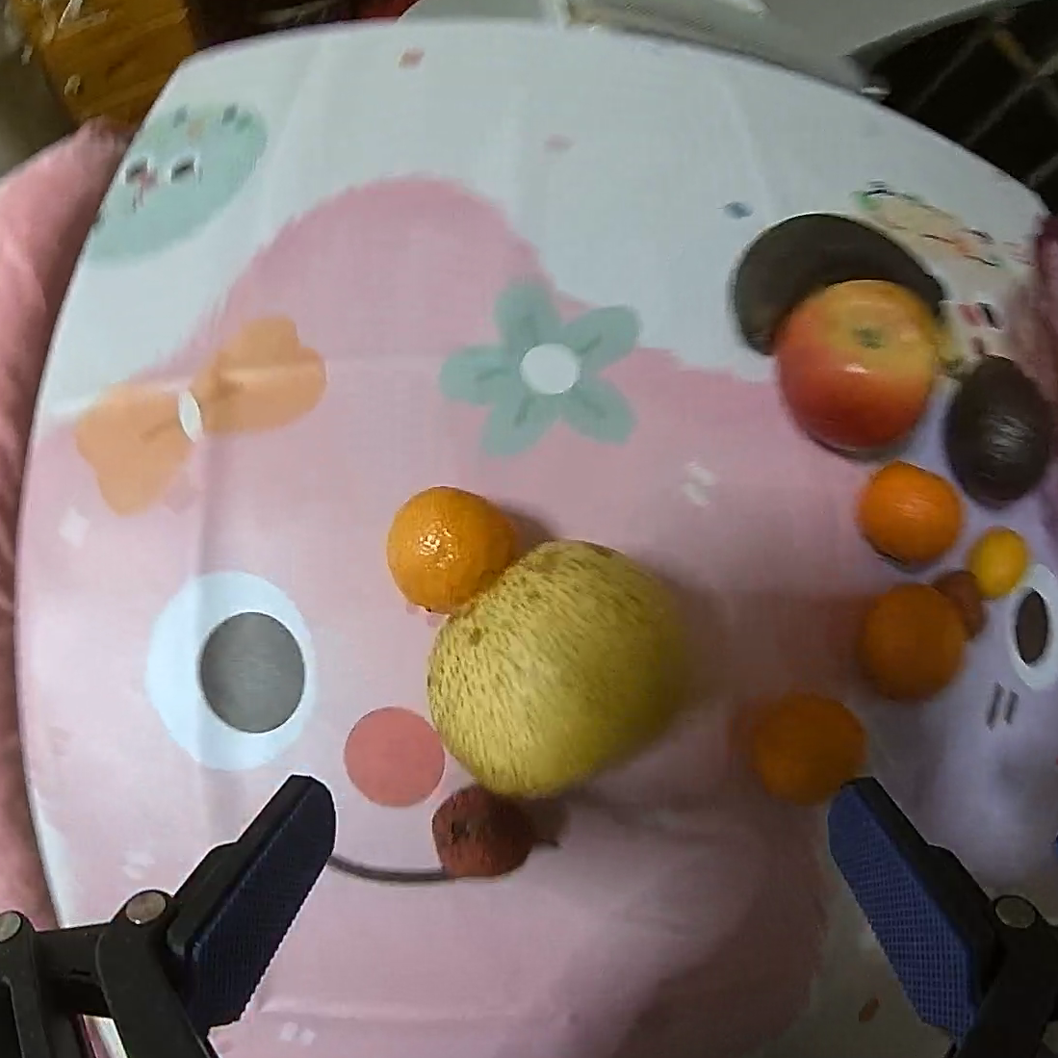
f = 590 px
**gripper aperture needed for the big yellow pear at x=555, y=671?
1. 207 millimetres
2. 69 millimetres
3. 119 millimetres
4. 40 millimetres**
2. 69 millimetres

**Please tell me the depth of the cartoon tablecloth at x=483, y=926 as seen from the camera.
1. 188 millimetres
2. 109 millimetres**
1. 188 millimetres

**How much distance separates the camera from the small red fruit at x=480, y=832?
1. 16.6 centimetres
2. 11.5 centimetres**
1. 16.6 centimetres

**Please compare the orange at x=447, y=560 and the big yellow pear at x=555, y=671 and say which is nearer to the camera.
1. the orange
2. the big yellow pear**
2. the big yellow pear

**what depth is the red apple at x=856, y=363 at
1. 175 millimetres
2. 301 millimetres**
1. 175 millimetres

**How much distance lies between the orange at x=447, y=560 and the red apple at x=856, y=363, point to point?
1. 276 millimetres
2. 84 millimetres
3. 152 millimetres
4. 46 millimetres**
3. 152 millimetres

